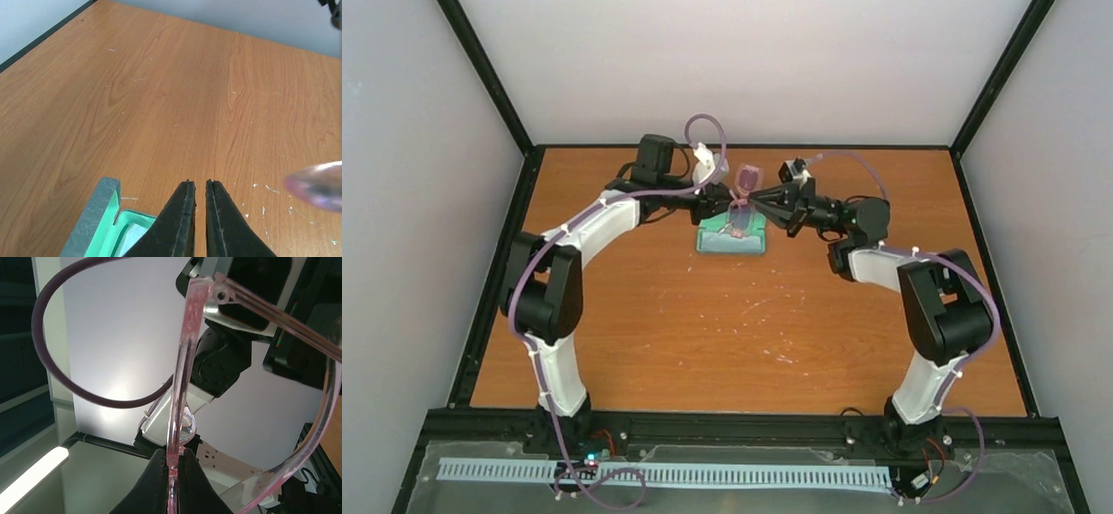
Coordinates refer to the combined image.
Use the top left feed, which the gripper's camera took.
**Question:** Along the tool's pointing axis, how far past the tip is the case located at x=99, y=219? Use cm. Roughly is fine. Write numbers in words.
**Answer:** Seven centimetres

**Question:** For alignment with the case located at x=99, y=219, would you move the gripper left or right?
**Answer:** Left

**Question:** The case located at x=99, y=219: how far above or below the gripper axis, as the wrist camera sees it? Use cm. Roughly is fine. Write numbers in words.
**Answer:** Down by nine centimetres

